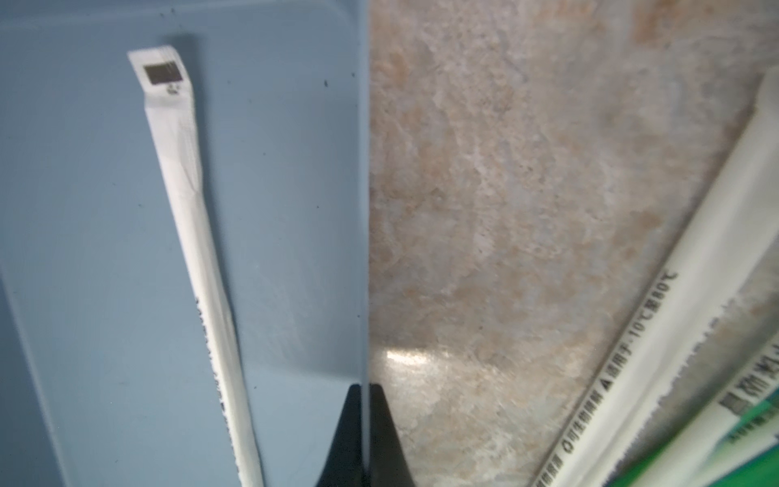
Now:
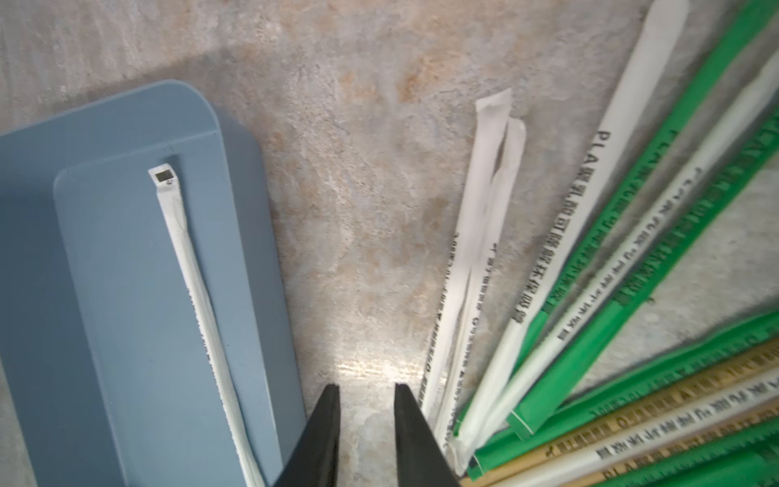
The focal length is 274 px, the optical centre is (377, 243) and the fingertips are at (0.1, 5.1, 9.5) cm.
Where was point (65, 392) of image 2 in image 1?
out of view
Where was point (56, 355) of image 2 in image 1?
out of view
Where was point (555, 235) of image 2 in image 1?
out of view
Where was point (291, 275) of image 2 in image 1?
[376, 289]
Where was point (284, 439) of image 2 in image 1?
out of view
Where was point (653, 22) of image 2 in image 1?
out of view
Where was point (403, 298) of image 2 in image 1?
[548, 347]
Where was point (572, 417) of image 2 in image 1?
out of view
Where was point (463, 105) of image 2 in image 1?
[740, 68]
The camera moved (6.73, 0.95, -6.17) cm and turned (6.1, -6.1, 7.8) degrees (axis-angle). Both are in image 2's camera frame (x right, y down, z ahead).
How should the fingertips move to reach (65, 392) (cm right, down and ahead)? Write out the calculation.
Match in image 1: out of view, so can't triangulate
Depth by eye ~ 18.9 cm
Right of the camera ~ -21.7 cm
Down from the camera ~ 9.6 cm
Offset = (right, down, depth) - fingertips = (-21.7, 9.6, 18.9) - (0.1, 5.1, 9.5) = (-21.8, 4.5, 9.4) cm
Is that point where the fingertips would close? no
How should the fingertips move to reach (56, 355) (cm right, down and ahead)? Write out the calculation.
Match in image 1: out of view, so can't triangulate
Depth by eye ~ 18.7 cm
Right of the camera ~ -22.1 cm
Down from the camera ~ 7.2 cm
Offset = (right, down, depth) - fingertips = (-22.1, 7.2, 18.7) - (0.1, 5.1, 9.5) = (-22.2, 2.1, 9.2) cm
Is that point where the fingertips would close? no
